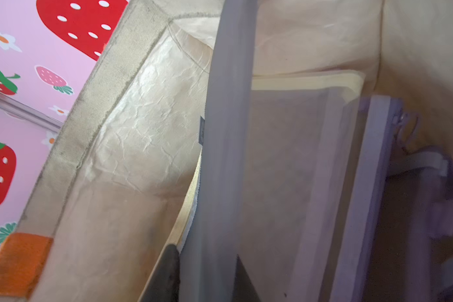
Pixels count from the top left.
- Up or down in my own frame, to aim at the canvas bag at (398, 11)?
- up
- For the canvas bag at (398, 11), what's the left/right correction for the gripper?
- right by 8.9 centimetres
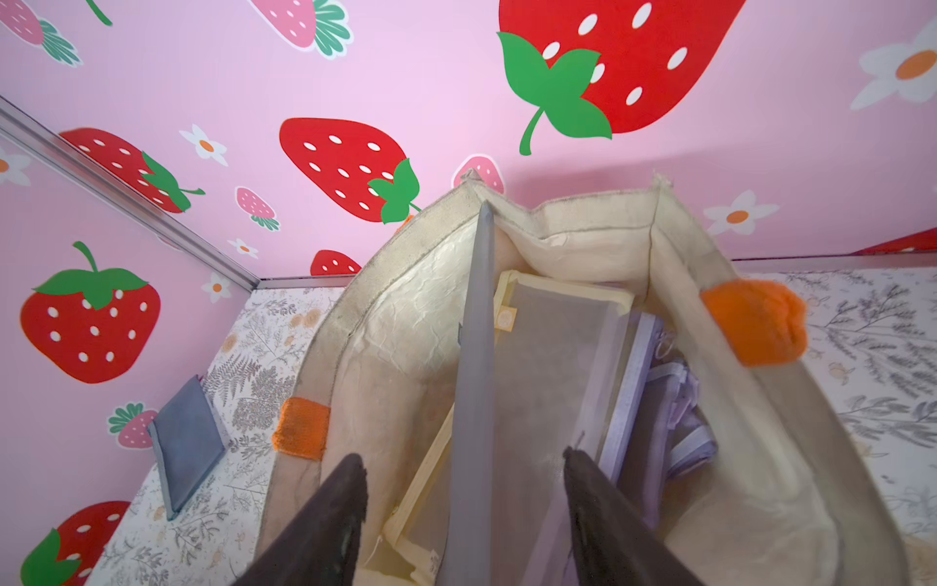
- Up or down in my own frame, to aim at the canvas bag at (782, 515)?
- down
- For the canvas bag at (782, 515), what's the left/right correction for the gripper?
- right by 15.4 centimetres
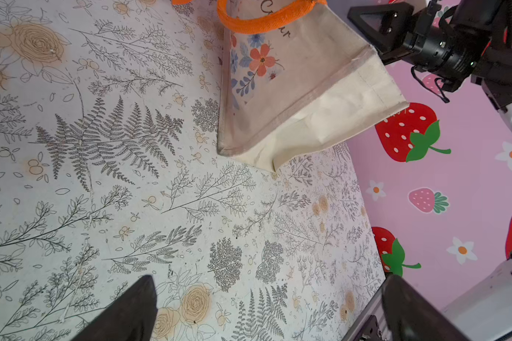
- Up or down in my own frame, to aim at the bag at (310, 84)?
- up
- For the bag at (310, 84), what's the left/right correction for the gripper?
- right by 4.4 centimetres
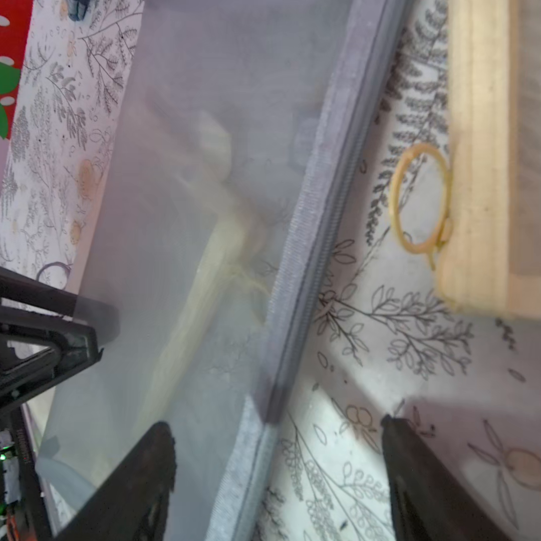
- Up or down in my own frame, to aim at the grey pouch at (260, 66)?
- up
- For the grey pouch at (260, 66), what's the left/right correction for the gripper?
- left by 0.7 centimetres
